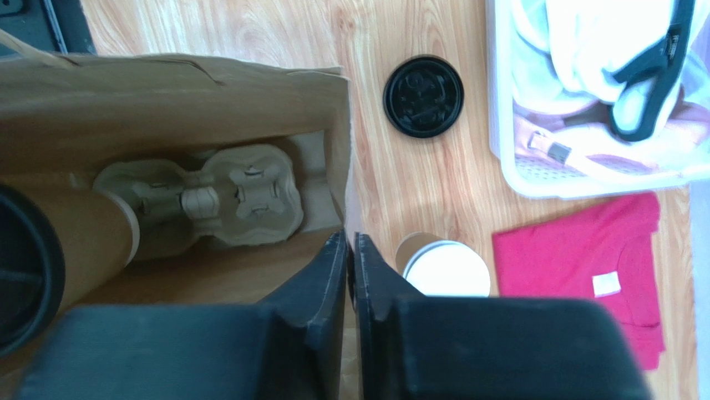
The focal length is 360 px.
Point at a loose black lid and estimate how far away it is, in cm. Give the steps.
Pixel: (424, 95)
Endpoints: (423, 55), (423, 138)
Apparent span = 138 − 55 = 83 px
True span ≈ 9.0 cm
Distance = focal length × true span ÷ apparent span = 360 × 9.0 ÷ 83 = 39.0 cm
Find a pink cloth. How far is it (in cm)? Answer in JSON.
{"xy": [583, 267], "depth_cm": 47.1}
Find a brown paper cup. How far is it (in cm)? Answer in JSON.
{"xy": [84, 242], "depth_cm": 20.2}
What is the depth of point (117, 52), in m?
0.39
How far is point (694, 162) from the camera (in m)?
0.36
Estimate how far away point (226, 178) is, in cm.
39.5
